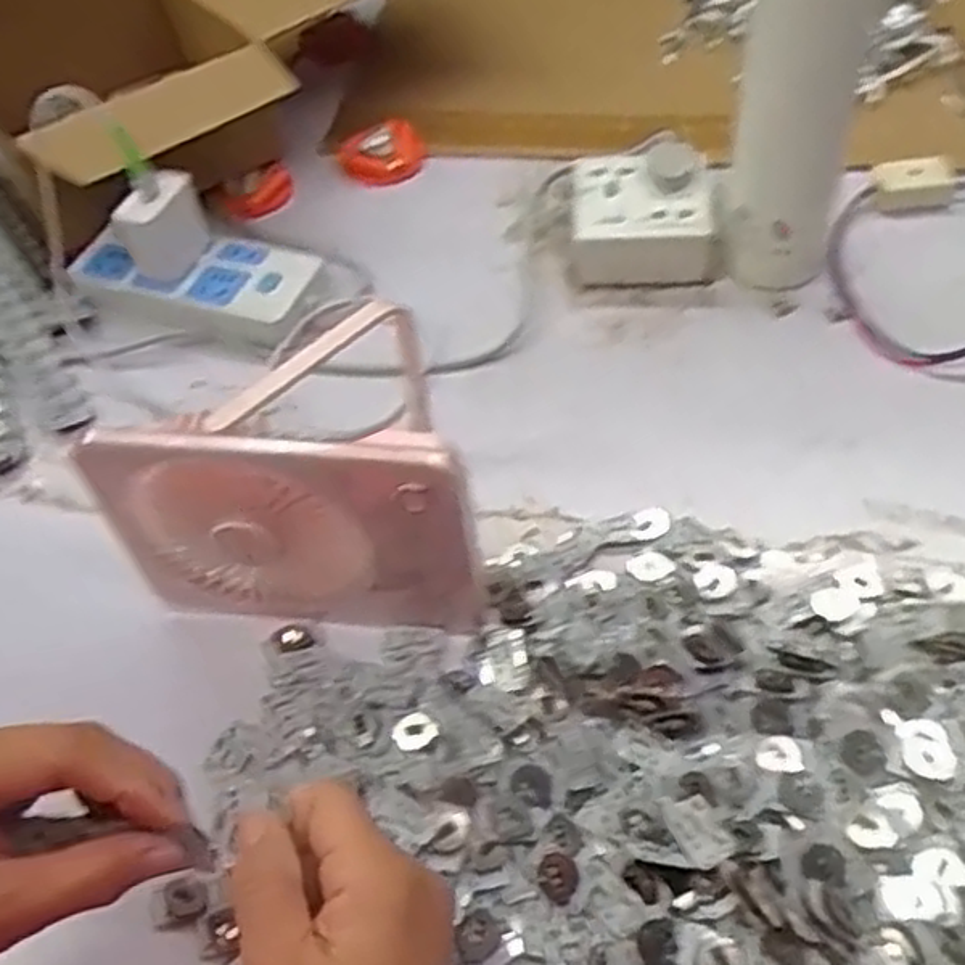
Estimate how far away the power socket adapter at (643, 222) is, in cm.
67.1
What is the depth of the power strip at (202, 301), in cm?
68.2
